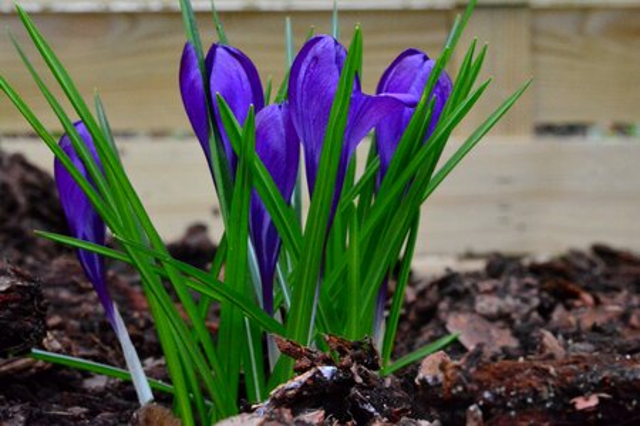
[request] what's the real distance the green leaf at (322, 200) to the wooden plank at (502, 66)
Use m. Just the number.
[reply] 0.686
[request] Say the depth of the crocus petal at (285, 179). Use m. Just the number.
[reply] 0.476
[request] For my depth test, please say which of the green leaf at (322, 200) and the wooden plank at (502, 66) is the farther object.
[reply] wooden plank
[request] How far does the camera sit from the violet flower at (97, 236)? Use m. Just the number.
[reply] 0.516
